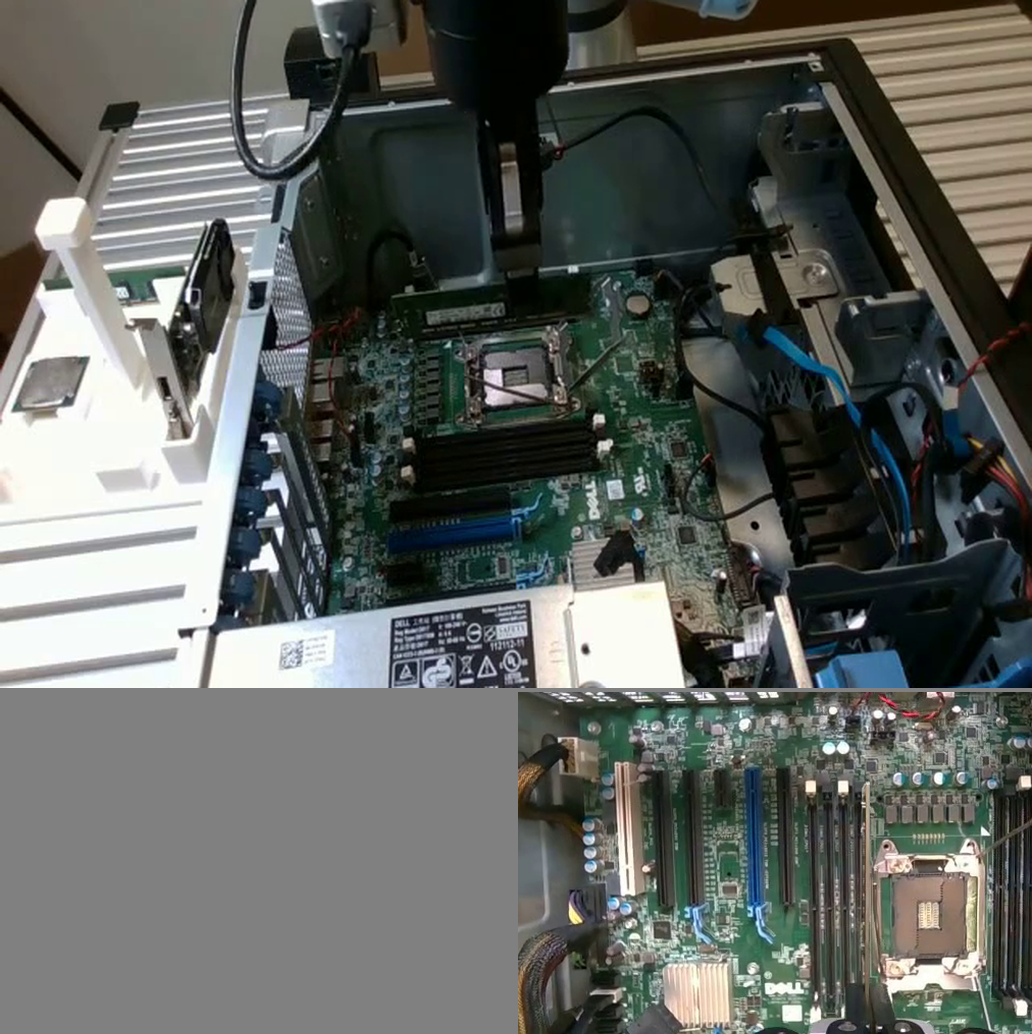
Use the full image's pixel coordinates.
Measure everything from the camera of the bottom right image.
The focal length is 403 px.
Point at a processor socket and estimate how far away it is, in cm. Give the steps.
Location: (929, 912)
Opposite edges: (929, 854), (934, 984)
Span in pixels = sqrt((934 - 929)^2 + (984 - 854)^2) = 130 px
Real span ≈ 8.8 cm
Distance = focal length * real span / span in pixels = 403 * 8.8 / 130 = 27.3 cm
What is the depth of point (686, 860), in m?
0.274
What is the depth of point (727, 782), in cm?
26.6
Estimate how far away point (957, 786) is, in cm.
27.2
